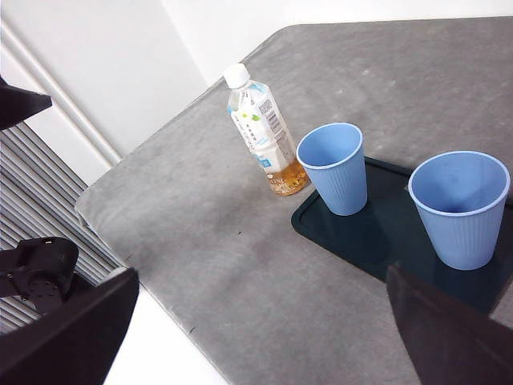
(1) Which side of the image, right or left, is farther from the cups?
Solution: Left.
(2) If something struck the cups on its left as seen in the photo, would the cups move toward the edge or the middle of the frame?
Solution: The edge.
